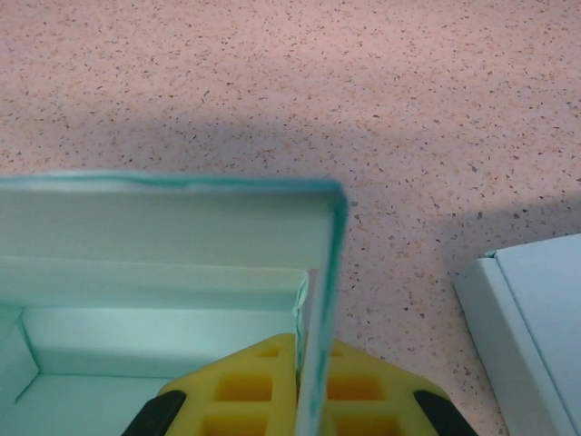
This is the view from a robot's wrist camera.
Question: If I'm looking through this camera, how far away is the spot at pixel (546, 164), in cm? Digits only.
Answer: 21.6

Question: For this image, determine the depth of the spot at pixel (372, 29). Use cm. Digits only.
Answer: 27.9

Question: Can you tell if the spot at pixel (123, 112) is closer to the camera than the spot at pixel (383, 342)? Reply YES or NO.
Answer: NO

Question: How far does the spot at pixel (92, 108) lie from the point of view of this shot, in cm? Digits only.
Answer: 26.3

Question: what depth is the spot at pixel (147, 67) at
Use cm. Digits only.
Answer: 27.8

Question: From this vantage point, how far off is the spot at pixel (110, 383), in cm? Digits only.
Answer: 17.2

